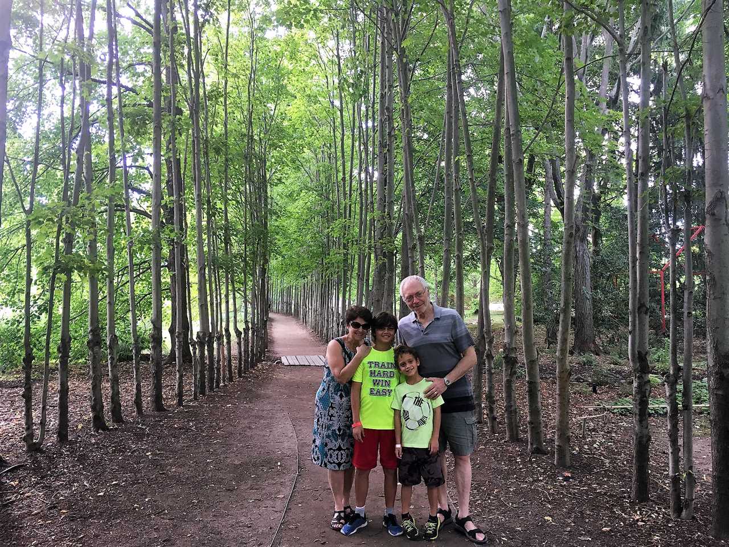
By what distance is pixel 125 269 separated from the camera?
12516mm

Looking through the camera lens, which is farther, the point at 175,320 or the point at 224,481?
the point at 175,320

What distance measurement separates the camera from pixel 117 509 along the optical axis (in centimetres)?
421

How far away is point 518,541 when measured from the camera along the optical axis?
11.8ft

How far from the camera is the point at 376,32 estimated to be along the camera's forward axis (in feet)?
30.9

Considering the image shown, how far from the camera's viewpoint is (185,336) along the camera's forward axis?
52.2 ft

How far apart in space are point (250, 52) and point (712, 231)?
12.0 metres

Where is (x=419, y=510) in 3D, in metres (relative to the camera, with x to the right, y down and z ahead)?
(0.46, 2.00, 4.16)

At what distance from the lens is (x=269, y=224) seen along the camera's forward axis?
58.0 feet

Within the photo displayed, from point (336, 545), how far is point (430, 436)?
40.1 inches

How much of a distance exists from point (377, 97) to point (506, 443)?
10.3 m

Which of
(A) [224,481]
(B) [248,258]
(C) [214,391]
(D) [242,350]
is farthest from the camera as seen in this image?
(D) [242,350]

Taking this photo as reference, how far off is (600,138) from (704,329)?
438 inches

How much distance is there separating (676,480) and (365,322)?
2713 mm

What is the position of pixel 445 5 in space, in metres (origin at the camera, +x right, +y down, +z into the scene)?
(1.00, -3.34, 6.15)

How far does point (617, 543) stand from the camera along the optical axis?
3521 mm

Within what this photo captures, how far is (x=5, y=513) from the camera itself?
4.18 meters

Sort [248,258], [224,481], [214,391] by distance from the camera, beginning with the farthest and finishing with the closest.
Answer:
[248,258]
[214,391]
[224,481]

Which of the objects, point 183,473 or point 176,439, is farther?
point 176,439

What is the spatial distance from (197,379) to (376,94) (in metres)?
8.82

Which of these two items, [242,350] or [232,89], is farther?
[242,350]

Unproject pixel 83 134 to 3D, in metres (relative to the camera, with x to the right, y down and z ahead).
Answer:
(-3.41, -1.68, 5.99)

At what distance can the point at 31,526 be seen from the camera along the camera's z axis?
12.9ft
